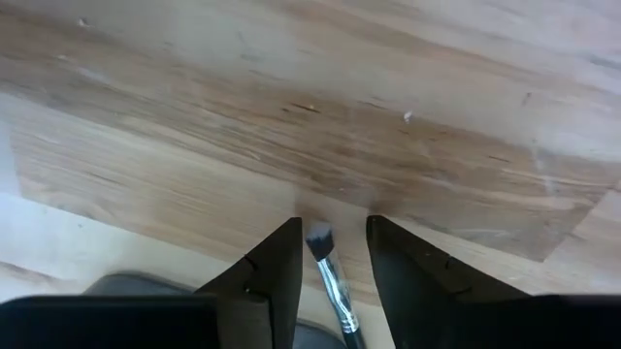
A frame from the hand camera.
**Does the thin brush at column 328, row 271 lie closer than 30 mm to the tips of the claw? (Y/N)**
Y

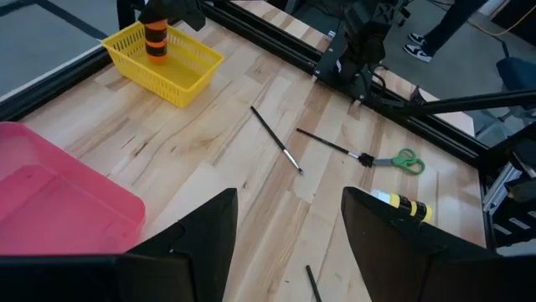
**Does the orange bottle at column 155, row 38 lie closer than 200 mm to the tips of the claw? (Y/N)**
N

